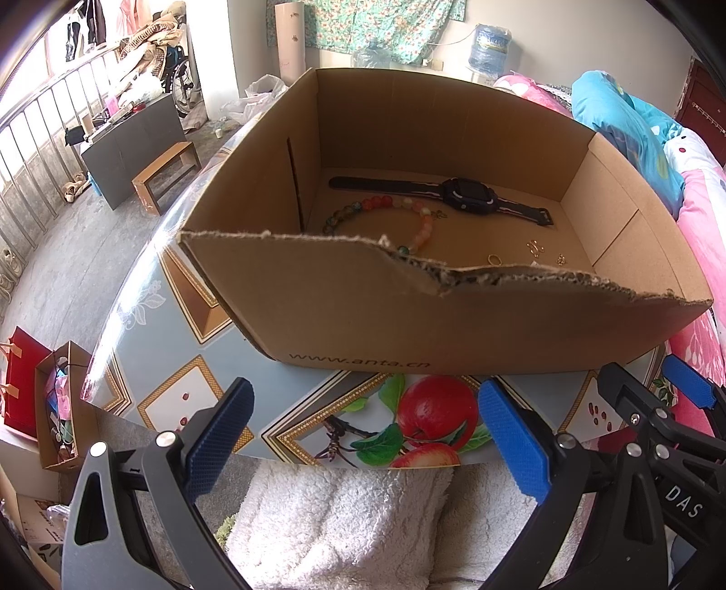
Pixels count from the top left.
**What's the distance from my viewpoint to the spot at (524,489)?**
6.0 cm

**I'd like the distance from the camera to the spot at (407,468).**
14.2 cm

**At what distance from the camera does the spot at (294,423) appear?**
15.0 cm

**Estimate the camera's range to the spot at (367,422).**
15.3 cm

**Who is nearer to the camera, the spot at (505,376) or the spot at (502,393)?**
The spot at (502,393)

